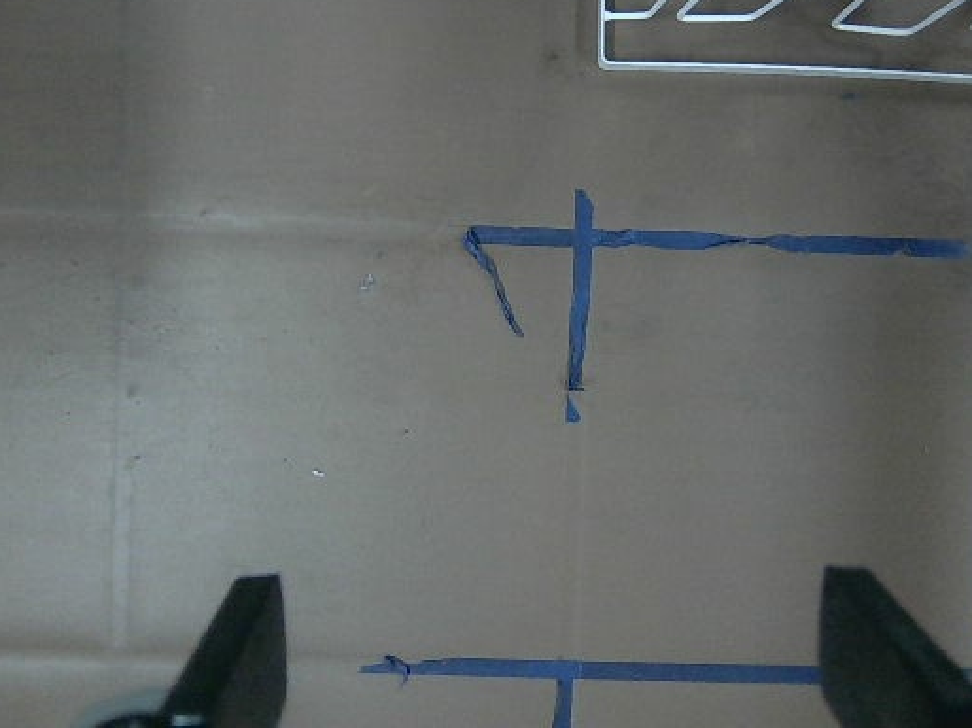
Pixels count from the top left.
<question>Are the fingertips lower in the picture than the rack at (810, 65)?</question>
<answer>Yes.</answer>
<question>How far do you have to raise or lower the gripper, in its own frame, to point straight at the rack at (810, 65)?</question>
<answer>Looks like 0.136 m up.</answer>
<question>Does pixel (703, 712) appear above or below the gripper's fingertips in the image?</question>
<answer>Pixel (703, 712) appears below the gripper's fingertips in the image.</answer>
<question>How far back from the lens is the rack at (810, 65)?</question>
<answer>0.483 m from the camera.</answer>
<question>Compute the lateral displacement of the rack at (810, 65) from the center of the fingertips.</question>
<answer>I'd say 0.167 m right.</answer>
